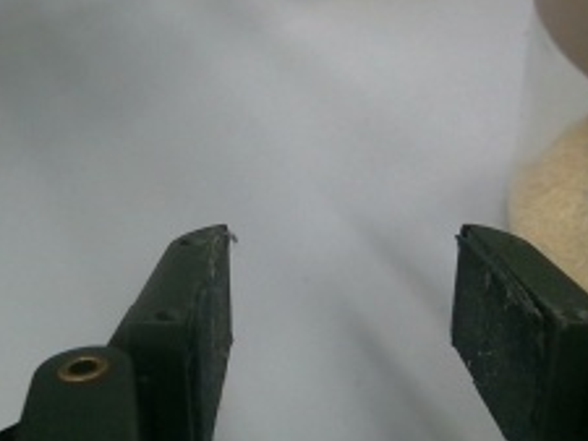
The 3D distance between the spot at pixel column 3, row 24 and the spot at pixel column 503, row 366 comes to 0.307 m.
The distance from the camera to the spot at pixel column 503, row 366 comes out to 0.083 m.
The picture puts the spot at pixel column 356, row 319 at a depth of 0.161 m.
